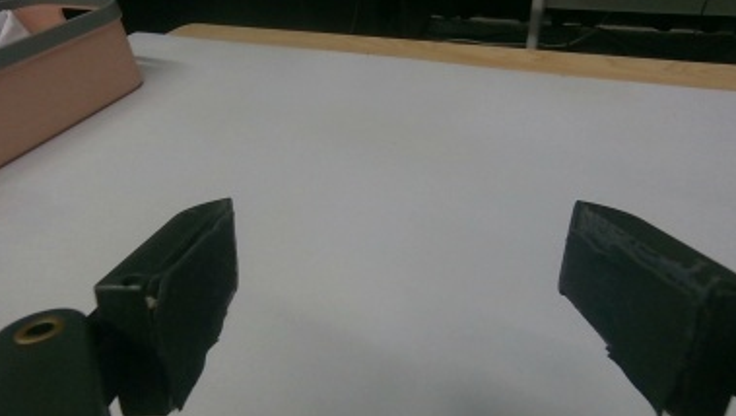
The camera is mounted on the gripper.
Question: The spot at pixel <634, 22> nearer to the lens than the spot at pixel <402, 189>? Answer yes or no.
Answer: no

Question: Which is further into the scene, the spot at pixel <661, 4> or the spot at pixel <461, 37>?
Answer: the spot at pixel <461, 37>

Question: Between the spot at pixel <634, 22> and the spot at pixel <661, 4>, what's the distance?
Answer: 466 mm

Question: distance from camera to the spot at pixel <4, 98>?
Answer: 350 mm

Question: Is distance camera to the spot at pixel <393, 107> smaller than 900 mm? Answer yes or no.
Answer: yes

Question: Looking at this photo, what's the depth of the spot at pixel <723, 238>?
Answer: 227 mm

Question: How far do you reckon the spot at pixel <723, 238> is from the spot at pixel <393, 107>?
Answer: 242 mm

